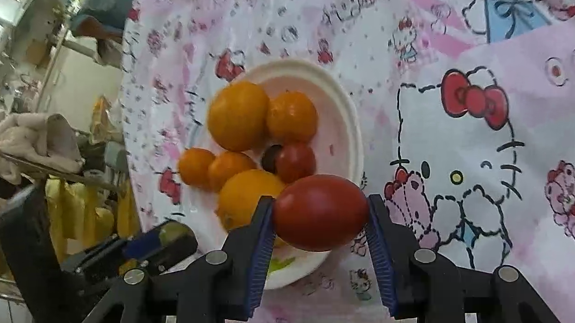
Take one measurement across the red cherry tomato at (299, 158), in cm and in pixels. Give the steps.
True span ≈ 3.2 cm
Edge pixels: (275, 169), (314, 153)
Span in the image = sqrt((314 - 275)^2 + (169 - 153)^2) = 42 px
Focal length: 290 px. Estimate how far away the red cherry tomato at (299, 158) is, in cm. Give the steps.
Distance from the camera = focal length * true span / span in the image = 290 * 3.2 / 42 = 22.1 cm
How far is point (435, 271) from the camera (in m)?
0.068
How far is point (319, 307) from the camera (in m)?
0.183
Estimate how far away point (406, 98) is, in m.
0.178
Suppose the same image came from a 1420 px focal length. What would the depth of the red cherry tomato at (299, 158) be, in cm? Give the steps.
Distance from the camera = focal length * true span / span in the image = 1420 * 3.2 / 42 = 108.2 cm
